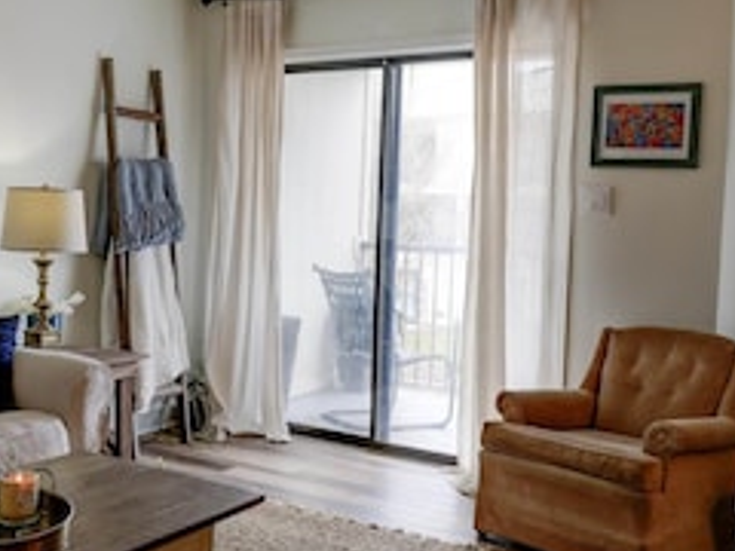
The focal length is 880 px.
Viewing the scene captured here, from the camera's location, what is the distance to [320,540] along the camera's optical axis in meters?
3.41

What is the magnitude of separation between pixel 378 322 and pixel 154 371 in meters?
1.23

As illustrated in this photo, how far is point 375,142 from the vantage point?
4.81 metres

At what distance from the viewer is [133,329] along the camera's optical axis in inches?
176

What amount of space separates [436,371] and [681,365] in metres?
1.48

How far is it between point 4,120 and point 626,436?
2.99 metres

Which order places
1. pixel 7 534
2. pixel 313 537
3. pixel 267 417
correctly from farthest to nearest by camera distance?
pixel 267 417 → pixel 313 537 → pixel 7 534

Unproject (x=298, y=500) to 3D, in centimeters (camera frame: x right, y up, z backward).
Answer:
(-33, -99, -390)

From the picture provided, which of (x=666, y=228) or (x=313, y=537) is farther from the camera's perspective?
(x=666, y=228)

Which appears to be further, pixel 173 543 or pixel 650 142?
pixel 650 142

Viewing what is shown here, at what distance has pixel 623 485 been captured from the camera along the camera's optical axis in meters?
3.16

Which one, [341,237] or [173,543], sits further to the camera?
[341,237]

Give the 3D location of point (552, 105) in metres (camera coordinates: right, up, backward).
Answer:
(0.81, 0.78, -4.16)

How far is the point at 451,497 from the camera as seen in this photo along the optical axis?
416 cm

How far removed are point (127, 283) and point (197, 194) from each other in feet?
2.81

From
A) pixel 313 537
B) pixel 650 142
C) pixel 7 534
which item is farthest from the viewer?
pixel 650 142

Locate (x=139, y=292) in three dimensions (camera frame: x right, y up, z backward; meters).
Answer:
(-1.22, -0.09, -4.50)

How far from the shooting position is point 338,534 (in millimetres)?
3496

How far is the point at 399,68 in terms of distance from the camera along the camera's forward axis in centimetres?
470

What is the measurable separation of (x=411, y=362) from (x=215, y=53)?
6.81 ft

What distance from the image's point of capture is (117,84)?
4.45 m

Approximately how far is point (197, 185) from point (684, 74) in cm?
258

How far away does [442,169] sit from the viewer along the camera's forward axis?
15.4 feet
